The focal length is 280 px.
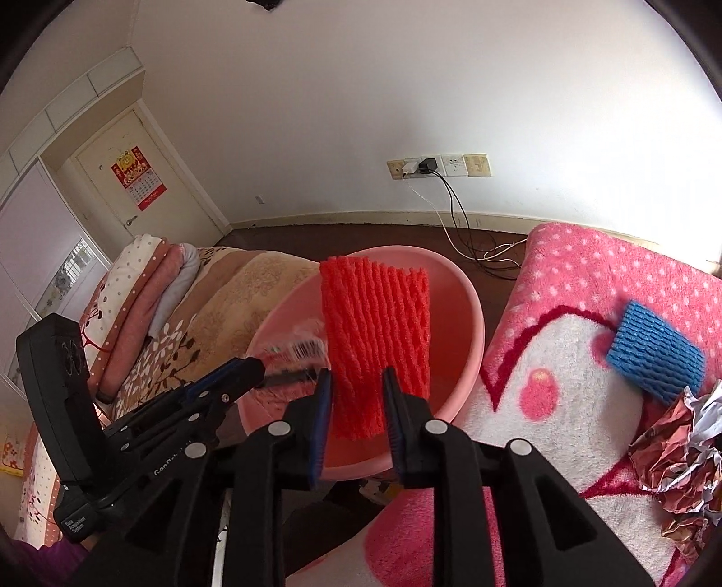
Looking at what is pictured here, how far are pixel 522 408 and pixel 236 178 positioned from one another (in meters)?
2.321

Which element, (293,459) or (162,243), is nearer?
(293,459)

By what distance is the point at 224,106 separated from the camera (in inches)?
48.81

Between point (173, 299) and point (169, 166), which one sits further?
point (169, 166)

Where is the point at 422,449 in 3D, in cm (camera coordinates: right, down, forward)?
(1.9, 4.2, 7.3)

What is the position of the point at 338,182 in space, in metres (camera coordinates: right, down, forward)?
(-0.104, -0.634, 1.326)

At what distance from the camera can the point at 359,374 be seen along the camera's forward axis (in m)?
0.127

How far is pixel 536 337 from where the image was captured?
0.161 m

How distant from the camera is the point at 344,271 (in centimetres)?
13.3

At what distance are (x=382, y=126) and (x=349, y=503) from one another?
3.773ft

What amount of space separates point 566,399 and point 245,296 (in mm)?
373

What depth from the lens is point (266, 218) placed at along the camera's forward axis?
214.8 cm

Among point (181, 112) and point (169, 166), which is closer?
point (181, 112)

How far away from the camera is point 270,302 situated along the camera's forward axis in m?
0.348

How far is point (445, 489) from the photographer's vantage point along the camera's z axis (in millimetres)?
54

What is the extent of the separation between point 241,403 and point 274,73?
1354 millimetres

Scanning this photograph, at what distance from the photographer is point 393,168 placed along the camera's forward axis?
3.455 ft
